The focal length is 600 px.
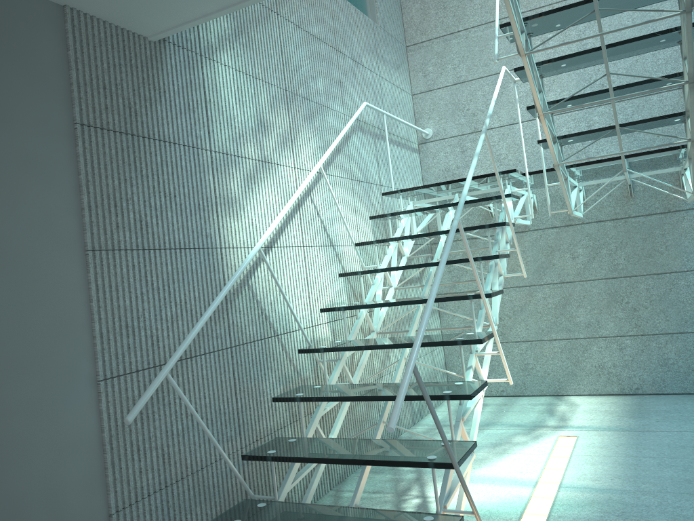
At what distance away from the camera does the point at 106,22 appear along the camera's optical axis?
2.06 meters

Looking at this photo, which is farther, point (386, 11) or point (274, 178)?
point (386, 11)

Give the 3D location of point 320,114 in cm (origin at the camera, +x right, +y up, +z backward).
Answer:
(-15, 71, -339)

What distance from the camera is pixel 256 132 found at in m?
2.79

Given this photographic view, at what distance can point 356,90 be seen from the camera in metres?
3.87

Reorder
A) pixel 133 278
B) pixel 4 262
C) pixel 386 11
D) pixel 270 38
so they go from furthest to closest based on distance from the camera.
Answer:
1. pixel 386 11
2. pixel 270 38
3. pixel 133 278
4. pixel 4 262

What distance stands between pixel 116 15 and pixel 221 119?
63 centimetres

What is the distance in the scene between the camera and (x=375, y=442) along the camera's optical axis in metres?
2.19

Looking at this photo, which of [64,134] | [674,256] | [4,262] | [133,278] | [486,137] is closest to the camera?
[4,262]

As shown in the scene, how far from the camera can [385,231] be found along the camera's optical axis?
401 centimetres

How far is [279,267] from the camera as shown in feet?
9.26

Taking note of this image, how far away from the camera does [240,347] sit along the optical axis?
2.48 meters

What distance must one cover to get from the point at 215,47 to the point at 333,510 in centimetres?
190

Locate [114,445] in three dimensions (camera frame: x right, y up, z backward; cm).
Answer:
(-72, -64, -186)

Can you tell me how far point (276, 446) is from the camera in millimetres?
2302

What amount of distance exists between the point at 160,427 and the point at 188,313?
41 cm

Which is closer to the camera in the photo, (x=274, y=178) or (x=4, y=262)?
(x=4, y=262)

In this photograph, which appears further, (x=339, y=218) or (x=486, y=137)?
(x=339, y=218)

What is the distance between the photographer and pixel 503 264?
3.20 m

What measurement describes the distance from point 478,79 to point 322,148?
1.86m

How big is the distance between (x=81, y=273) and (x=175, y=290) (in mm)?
393

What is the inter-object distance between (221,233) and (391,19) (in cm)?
289

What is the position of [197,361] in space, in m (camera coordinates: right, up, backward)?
(-0.56, -0.45, -2.24)
